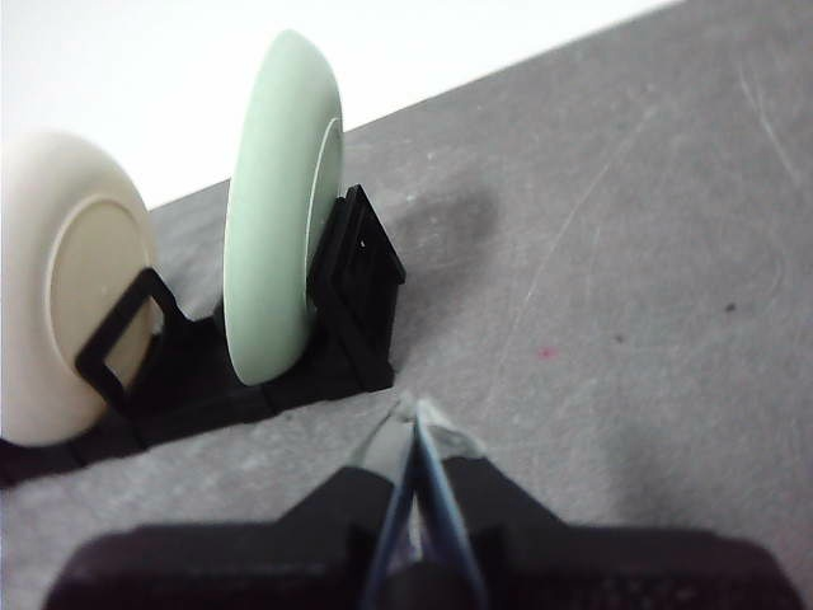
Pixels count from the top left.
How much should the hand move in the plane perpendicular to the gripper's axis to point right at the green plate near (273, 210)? Left: 62 millimetres; up: 20 millimetres.
